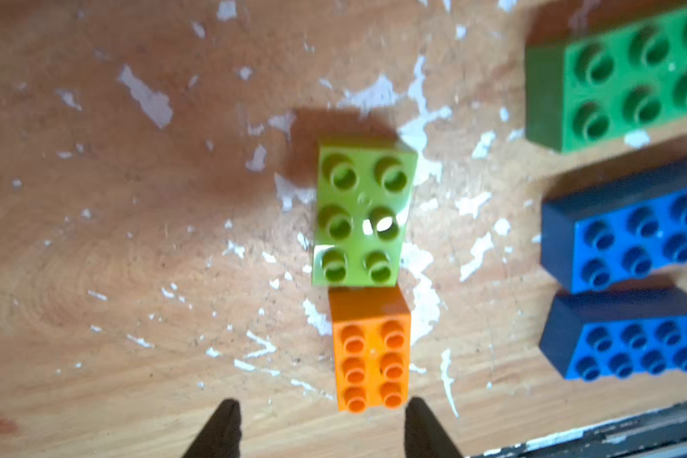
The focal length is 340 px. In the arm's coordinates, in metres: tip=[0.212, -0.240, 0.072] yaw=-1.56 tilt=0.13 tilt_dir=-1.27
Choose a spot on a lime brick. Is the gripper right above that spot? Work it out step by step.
Lime brick: pixel (361, 211)
Going straight down, the gripper lands at: (305, 292)
Offset right in the picture ≈ 0.017 m
Offset up in the picture ≈ 0.044 m
Picture right, in the arm's axes = (cos(yaw), sin(yaw)) = (cos(-1.56), sin(-1.56)) = (0.011, -1.000)
Picture up, in the arm's axes = (-sin(yaw), cos(yaw)) = (1.000, 0.011)
Move = offset right * picture right + offset up * picture up = 0.017 * (0.011, -1.000) + 0.044 * (1.000, 0.011) = (0.044, -0.017) m
Goal = tip + move = (0.212, -0.240) + (0.044, -0.017) = (0.256, -0.257) m
Length of the move = sqrt(0.044^2 + (-0.017)^2) = 0.047 m
Lined up (within 0.02 m)? 0.047 >= 0.02, so no
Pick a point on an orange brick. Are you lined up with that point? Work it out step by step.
Orange brick: pixel (371, 350)
Going straight down, the gripper lands at: (305, 292)
Offset right in the picture ≈ 0.025 m
Offset up in the picture ≈ -0.014 m
Picture right, in the arm's axes = (cos(yaw), sin(yaw)) = (cos(-1.56), sin(-1.56)) = (0.011, -1.000)
Picture up, in the arm's axes = (-sin(yaw), cos(yaw)) = (1.000, 0.011)
Move = offset right * picture right + offset up * picture up = 0.025 * (0.011, -1.000) + (-0.014) * (1.000, 0.011) = (-0.014, -0.025) m
Goal = tip + move = (0.212, -0.240) + (-0.014, -0.025) = (0.198, -0.265) m
Length of the move = sqrt((-0.014)^2 + (-0.025)^2) = 0.029 m
Lined up (within 0.02 m)? 0.029 >= 0.02, so no
